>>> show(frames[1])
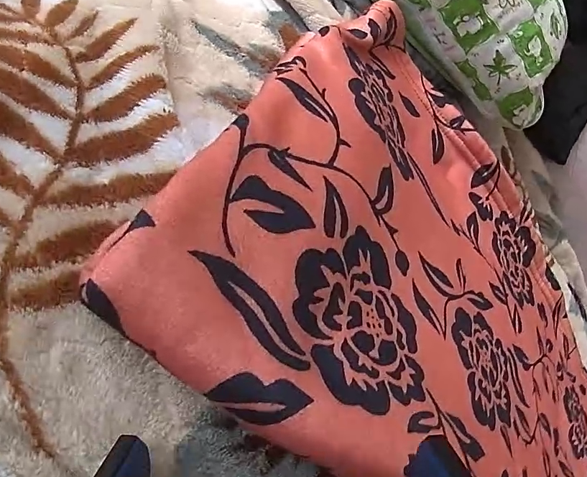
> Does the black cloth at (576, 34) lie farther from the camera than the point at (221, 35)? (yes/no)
yes
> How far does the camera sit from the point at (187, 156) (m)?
0.161 m
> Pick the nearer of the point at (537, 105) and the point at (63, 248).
the point at (63, 248)
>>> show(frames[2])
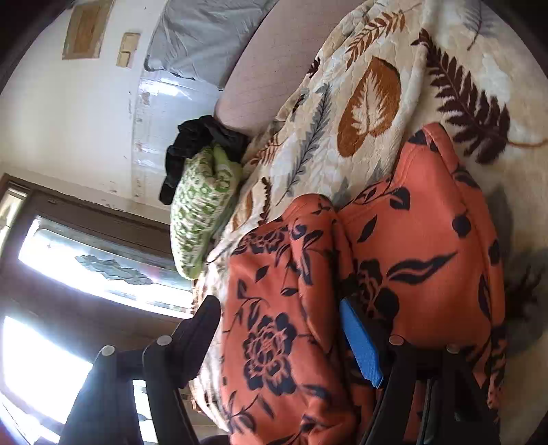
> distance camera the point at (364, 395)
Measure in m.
0.083 m
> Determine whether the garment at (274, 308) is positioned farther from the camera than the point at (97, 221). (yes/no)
no
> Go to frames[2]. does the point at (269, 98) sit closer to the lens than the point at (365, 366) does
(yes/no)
no
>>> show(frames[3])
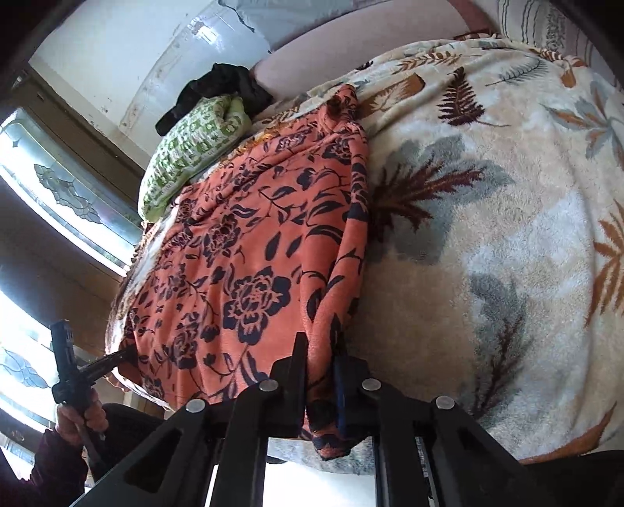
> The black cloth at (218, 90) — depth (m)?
0.558 m
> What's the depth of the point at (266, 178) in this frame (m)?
0.305 m
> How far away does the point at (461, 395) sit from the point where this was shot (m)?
0.091 m
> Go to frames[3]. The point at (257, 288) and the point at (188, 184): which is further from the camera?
the point at (188, 184)
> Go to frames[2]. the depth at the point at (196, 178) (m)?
0.570 m
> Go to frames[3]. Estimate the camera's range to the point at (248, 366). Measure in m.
0.166 m
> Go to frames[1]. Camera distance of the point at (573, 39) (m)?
0.432 m
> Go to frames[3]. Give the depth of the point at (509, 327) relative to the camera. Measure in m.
0.091 m
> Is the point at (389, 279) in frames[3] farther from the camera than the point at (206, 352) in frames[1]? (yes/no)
yes
